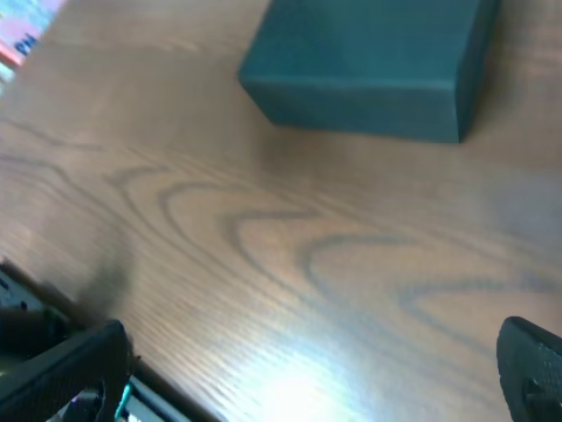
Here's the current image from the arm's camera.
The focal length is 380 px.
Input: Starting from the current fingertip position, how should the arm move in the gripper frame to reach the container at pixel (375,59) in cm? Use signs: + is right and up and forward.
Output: 5.2, 5.5, 24.9
